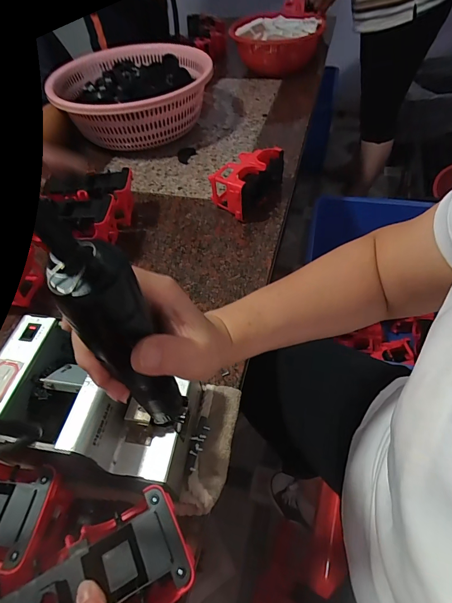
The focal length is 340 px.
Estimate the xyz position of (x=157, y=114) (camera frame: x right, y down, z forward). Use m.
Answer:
(-0.150, -0.406, 0.746)

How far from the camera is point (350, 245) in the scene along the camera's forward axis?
0.345m

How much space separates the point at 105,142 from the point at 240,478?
3.062 feet

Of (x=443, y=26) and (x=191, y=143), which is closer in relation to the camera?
(x=191, y=143)

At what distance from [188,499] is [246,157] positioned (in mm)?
606

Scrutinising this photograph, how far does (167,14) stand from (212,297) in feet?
4.179

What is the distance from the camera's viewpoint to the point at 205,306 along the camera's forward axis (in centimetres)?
53.7

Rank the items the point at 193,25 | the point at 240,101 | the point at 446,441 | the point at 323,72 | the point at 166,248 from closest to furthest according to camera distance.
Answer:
1. the point at 446,441
2. the point at 166,248
3. the point at 240,101
4. the point at 193,25
5. the point at 323,72

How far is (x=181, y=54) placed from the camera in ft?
2.925

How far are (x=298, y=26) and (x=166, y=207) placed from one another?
29.41 inches

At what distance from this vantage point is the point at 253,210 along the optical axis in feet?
2.153

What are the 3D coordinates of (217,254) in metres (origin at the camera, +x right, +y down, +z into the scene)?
(-0.015, -0.082, 0.606)

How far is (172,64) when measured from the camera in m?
0.914

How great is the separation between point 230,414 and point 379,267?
0.767 feet

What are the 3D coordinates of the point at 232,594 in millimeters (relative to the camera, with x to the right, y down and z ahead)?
(17, 712, 832)

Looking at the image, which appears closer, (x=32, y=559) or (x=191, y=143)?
(x=32, y=559)

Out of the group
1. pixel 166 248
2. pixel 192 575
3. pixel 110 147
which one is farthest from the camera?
pixel 110 147

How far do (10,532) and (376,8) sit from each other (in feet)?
4.898

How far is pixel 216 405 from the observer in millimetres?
418

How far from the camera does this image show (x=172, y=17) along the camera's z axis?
1.230 m

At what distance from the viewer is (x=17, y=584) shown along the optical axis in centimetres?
26.1

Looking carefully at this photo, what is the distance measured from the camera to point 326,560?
1.580 feet

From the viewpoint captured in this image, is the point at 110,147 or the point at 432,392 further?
the point at 110,147
